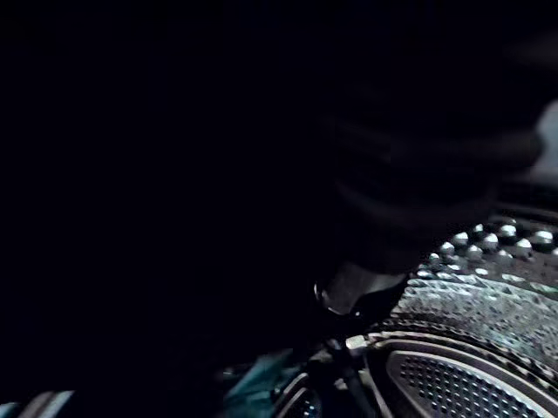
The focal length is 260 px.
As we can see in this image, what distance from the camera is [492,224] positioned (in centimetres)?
22.8

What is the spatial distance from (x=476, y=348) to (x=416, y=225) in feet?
1.415

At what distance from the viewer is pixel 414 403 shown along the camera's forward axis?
0.408 m

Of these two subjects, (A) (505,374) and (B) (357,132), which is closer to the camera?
(B) (357,132)

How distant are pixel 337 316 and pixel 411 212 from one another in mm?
56

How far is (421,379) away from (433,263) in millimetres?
228

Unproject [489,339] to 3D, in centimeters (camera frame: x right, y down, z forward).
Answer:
(27.4, 16.4, 35.4)

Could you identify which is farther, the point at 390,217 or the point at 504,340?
the point at 504,340

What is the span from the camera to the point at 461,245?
266mm

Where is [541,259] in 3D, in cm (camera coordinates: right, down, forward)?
(21.6, 3.6, 22.1)

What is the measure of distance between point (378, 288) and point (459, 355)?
410mm

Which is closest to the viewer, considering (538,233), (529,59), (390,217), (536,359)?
(529,59)

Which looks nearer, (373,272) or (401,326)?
(373,272)

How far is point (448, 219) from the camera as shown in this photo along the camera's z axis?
66mm

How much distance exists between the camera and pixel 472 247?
0.852ft

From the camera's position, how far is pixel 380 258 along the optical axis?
0.260ft

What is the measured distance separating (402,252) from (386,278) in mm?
16

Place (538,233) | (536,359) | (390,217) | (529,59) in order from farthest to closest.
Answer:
(536,359)
(538,233)
(390,217)
(529,59)

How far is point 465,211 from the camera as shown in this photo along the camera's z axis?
0.213 ft

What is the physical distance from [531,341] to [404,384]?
194 mm

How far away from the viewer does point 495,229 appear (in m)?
0.231

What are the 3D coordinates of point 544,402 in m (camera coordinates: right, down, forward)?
(0.321, 0.230, 0.317)

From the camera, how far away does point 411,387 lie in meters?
0.418
